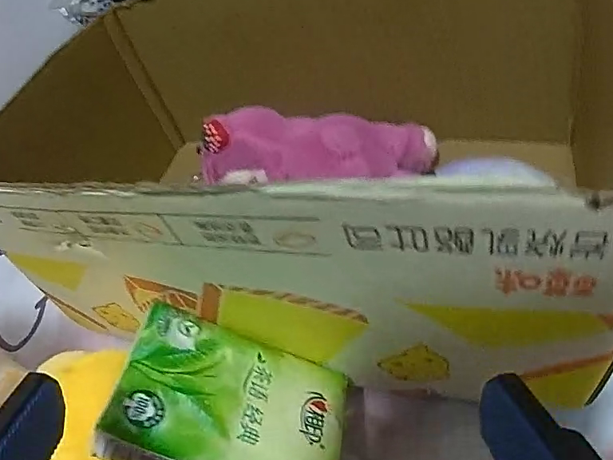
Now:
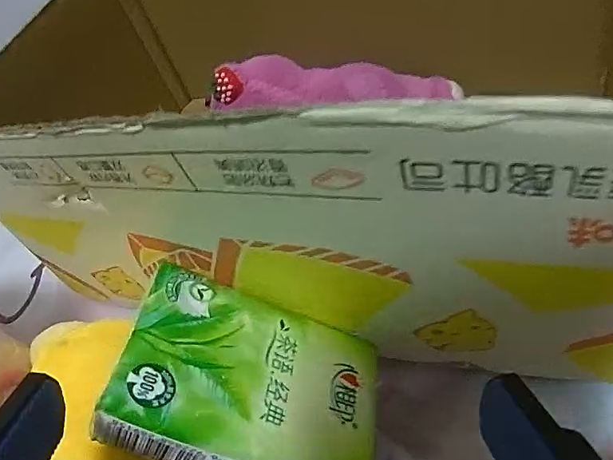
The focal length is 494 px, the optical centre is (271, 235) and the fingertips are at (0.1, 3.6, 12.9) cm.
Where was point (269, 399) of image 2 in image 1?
[245, 422]
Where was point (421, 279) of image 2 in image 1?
[375, 319]
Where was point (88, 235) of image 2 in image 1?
[90, 276]
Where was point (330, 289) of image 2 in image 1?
[300, 327]
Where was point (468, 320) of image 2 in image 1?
[422, 354]
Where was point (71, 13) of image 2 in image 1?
[73, 63]
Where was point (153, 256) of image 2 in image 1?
[147, 295]
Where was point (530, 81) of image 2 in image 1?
[502, 124]
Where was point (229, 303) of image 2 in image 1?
[212, 338]
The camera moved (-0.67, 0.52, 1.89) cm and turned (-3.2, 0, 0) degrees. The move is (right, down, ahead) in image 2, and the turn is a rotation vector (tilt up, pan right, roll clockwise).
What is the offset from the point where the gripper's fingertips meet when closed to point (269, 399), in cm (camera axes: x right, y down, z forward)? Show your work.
Match in image 1: (245, 422)
Lens distortion: small
With the camera's turn undone = (245, 422) rotated by (3.2, 0, 0) degrees = (245, 391)
Disparity in x = 245 - 269 = -24 px
Pixels from centre = 245 - 271 = -26 px
Depth = (focal length * move right - pixels from centre * move ahead) / disparity = (494 * (-0.67) - (-26) * 1.89) / (-24) = (-330.98 - (-49.14)) / (-24) = -281.84 / (-24) = 11.7 cm
Right of the camera ≈ 0.0 cm
Down from the camera ≈ 4.1 cm
Offset = (right, down, depth) - fingertips = (0.0, 4.1, 11.7) - (0.1, 3.6, 12.9) = (-0.1, 0.5, -1.2) cm
Between the fingers? yes
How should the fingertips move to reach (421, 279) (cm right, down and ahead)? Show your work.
Match in image 1: (375, 319)
Lens distortion: small
With the camera's turn undone = (375, 319) rotated by (3.2, 0, 0) degrees = (374, 291)
Disparity in x = 374 - 421 = -47 px
Pixels from centre = 374 - 271 = 103 px
Depth = (focal length * move right - pixels from centre * move ahead) / disparity = (494 * (-0.67) - 103 * 1.89) / (-47) = (-330.98 - 194.67) / (-47) = -525.65 / (-47) = 11.2 cm
Right of the camera = (x - centre x) * depth / focal length = (421 - 271) * 11.2 / 494 = 3.4 cm
Down from the camera = (y - centre y) * depth / focal length = (279 - 235) * 11.2 / 494 = 1.0 cm
Offset = (right, down, depth) - fingertips = (3.4, 1.0, 11.2) - (0.1, 3.6, 12.9) = (3.3, -2.6, -1.7) cm
Between the fingers? no
